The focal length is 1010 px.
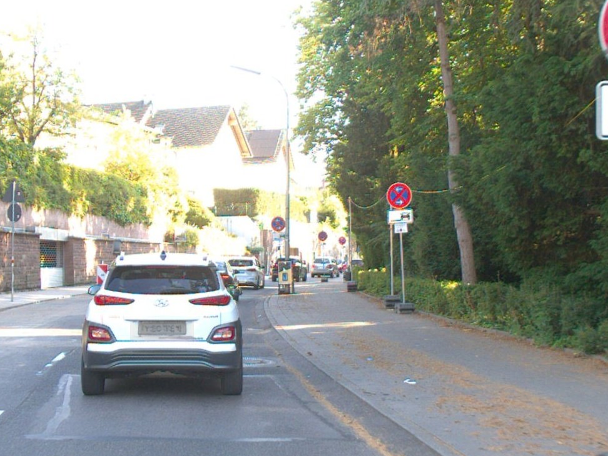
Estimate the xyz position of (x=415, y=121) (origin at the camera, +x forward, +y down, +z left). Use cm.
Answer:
(3426, -338, -369)

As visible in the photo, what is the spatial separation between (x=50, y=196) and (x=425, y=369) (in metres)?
36.6

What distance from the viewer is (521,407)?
965 centimetres

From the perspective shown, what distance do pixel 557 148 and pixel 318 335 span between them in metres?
6.05

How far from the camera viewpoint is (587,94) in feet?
42.4

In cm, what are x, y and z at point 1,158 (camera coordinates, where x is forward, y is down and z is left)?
(3807, -255, 1163)

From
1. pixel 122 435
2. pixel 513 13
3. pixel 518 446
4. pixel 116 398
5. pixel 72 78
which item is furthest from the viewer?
pixel 72 78

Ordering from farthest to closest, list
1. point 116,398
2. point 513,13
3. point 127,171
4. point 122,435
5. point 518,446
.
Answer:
point 127,171 → point 513,13 → point 116,398 → point 122,435 → point 518,446

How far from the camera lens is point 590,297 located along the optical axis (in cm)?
1455

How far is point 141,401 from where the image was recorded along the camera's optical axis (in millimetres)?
10590

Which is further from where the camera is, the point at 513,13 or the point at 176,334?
the point at 513,13

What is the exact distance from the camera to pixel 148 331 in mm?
10331

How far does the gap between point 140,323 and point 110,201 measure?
47.9m

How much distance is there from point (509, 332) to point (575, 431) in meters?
8.78

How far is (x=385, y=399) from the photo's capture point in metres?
10.5

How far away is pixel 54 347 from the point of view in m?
16.8

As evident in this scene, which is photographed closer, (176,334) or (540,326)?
(176,334)

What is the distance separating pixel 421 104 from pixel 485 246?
29.1 ft

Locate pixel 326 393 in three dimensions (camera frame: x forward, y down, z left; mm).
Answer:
(11564, 1805, -252)

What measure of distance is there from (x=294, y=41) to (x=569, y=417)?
51467 mm

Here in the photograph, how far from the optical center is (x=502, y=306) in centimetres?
1815

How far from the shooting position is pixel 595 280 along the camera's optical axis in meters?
15.7
